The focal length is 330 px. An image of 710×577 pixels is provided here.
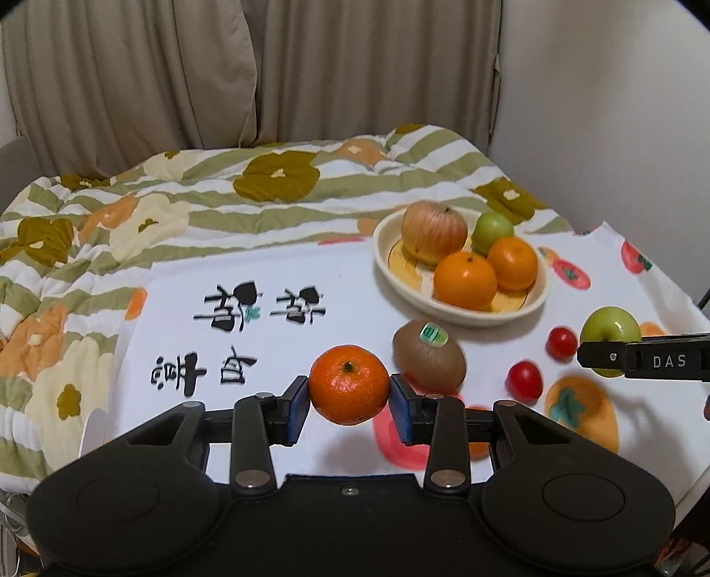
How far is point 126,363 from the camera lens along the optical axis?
26.0 cm

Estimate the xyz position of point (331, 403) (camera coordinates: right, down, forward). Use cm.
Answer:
(-0.8, 3.9, 13.4)

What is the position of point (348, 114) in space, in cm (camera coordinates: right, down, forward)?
(-0.3, -80.7, 121.0)

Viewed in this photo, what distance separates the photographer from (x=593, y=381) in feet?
0.835

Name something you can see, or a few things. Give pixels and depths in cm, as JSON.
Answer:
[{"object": "mandarin", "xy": [349, 385], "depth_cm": 13.4}, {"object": "kiwi", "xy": [429, 357], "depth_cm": 23.9}]

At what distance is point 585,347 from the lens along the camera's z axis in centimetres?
18.2

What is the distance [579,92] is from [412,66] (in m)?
0.678

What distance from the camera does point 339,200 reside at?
0.831m

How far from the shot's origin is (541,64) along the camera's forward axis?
2.709ft

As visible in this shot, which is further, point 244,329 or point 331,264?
point 331,264

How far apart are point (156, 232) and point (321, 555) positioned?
87.9 centimetres

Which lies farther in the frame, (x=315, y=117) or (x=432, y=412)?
(x=315, y=117)

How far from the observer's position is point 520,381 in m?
0.238

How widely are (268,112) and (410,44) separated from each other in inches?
25.53

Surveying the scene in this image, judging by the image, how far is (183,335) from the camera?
0.291 metres

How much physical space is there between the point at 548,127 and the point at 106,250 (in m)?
1.501

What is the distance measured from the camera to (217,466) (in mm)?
202
